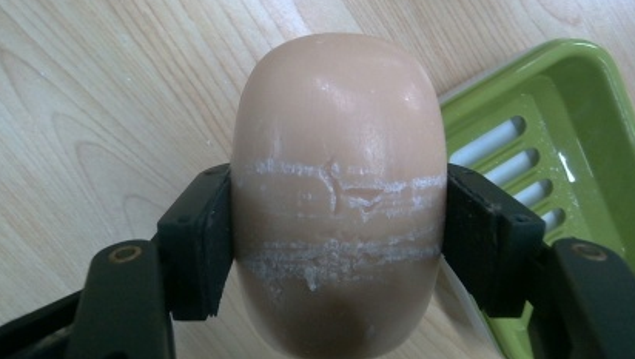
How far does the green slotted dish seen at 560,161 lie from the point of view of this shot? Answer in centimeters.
16.3 cm

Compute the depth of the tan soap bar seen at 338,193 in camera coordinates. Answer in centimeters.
7.4 cm

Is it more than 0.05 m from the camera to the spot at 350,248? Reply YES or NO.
YES

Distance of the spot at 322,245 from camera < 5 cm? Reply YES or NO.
NO

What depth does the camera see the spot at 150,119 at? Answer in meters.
0.146 m

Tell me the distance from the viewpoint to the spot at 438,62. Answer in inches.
6.3 in

